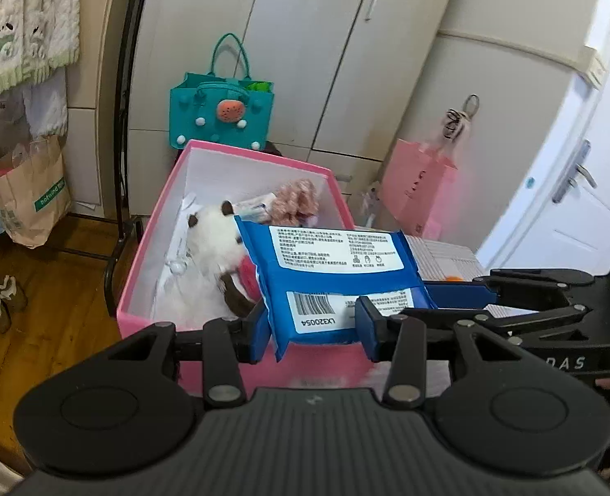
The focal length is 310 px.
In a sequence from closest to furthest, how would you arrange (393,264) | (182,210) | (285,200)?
(393,264) → (285,200) → (182,210)

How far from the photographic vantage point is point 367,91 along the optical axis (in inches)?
41.58

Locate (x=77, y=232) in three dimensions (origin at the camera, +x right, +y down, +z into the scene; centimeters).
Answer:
(-103.9, -5.8, 112.2)

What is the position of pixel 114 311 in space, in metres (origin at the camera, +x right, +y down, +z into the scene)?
(-0.663, 0.226, 0.904)

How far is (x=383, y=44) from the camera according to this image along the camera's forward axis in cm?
92.7

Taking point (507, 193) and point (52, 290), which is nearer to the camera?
point (507, 193)

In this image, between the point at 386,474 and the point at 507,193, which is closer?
the point at 386,474

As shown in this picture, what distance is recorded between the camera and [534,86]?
0.575 meters

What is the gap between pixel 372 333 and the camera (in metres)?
0.114

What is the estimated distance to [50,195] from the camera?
2.679ft

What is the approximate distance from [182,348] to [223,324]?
18 millimetres

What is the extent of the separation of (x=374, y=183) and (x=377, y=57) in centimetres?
54.4

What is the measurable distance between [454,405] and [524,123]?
89.0cm

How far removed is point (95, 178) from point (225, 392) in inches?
54.84

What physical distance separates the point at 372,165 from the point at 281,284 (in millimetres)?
1254

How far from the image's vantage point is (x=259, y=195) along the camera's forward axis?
444mm

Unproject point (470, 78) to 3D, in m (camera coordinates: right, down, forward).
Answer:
(0.566, -0.576, 0.825)

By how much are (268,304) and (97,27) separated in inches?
47.28

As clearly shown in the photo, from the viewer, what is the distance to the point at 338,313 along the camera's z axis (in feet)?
0.522

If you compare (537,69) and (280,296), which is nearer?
(280,296)

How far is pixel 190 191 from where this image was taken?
426mm

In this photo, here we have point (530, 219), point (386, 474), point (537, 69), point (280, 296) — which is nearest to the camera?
point (386, 474)

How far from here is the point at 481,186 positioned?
0.795 metres
